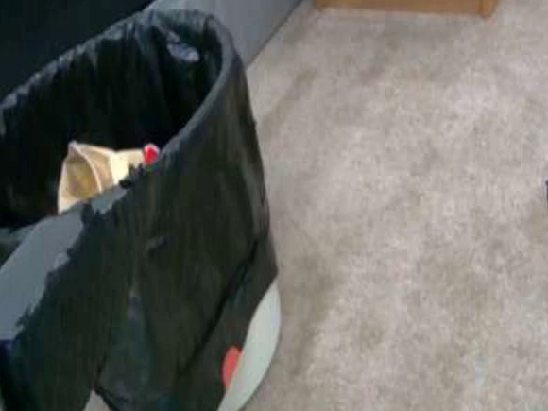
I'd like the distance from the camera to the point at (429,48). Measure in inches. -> 32.7 in.
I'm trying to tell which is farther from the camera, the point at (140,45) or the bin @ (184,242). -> The point at (140,45).
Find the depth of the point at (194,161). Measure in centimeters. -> 35.8 cm.
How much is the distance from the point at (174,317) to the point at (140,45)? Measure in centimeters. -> 26.0 cm.
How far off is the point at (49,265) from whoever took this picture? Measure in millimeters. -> 89 mm.
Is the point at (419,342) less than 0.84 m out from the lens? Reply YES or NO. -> YES.
